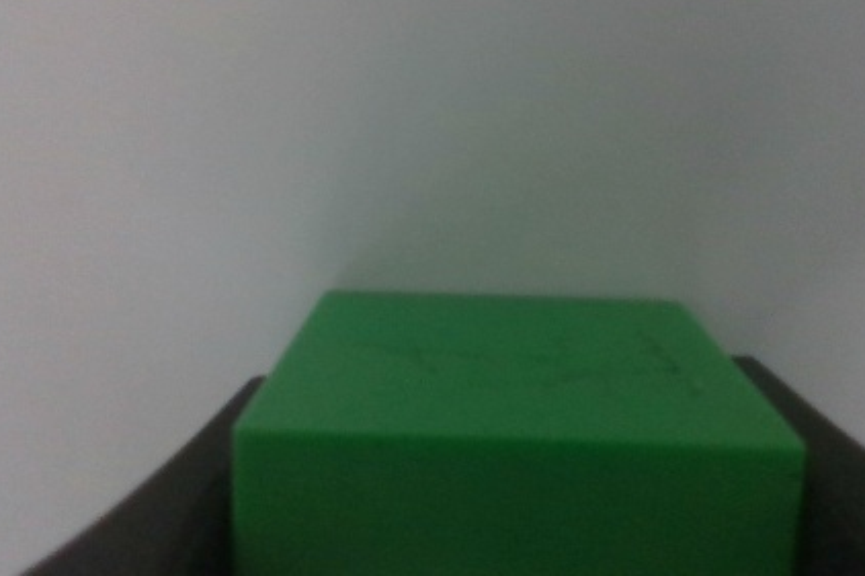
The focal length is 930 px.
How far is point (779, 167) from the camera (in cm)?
14.3
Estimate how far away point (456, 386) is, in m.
0.105
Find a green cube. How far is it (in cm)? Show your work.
Pixel: (488, 435)
Edges: (234, 433), (792, 433)
Size in pixels = 792 - 234 = 558 px
Physical size ~ 5.7 cm
Depth = focal length * physical size / size in pixels = 930 * 5.7 / 558 = 9.5 cm
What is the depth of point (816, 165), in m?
0.143
